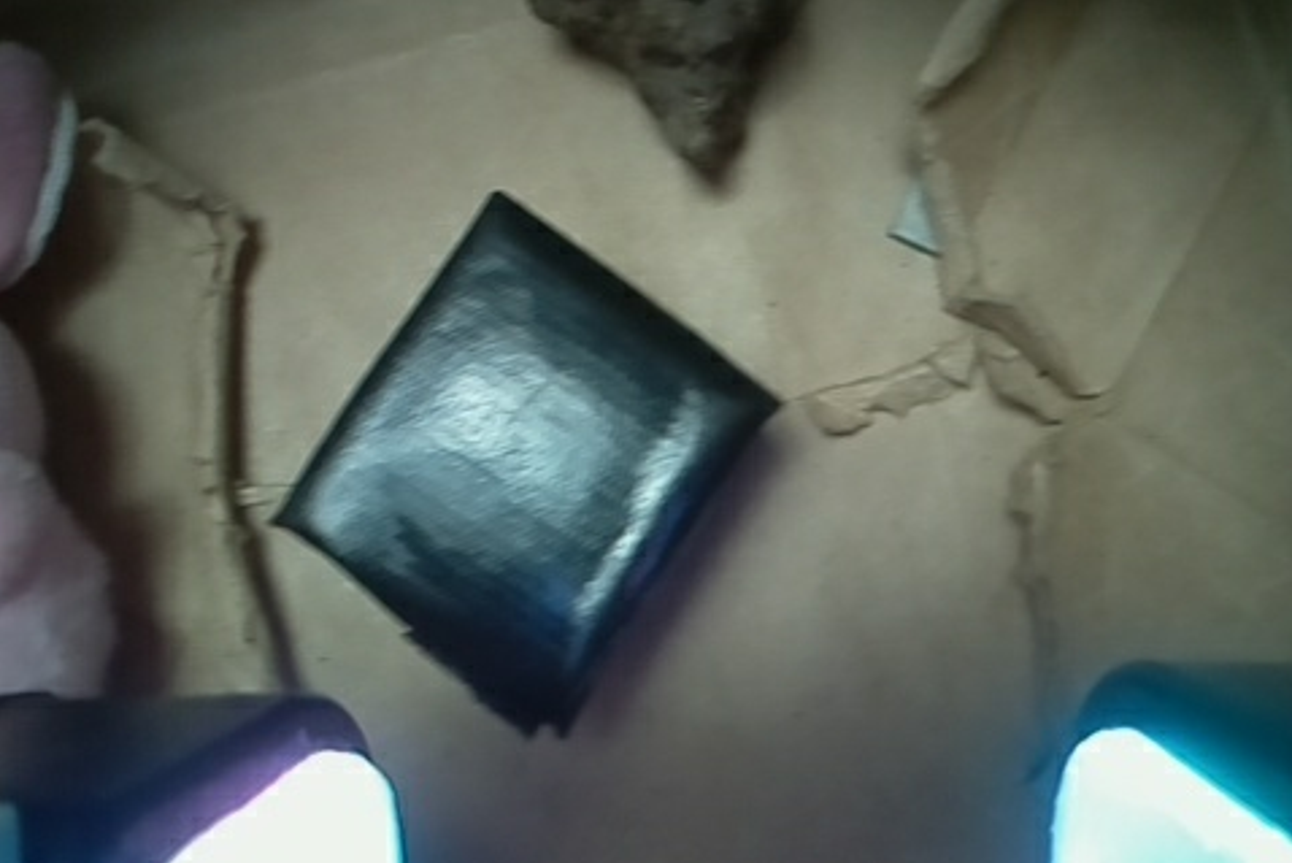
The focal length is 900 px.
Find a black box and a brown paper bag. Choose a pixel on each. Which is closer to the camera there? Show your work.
Black box: pixel (528, 461), depth ≈ 10.0 cm
Brown paper bag: pixel (1220, 404), depth ≈ 12.1 cm
Comparison: 10.0 < 12.1
Closer: black box
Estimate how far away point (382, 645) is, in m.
0.12
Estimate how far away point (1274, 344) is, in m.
0.12
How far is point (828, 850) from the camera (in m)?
0.12
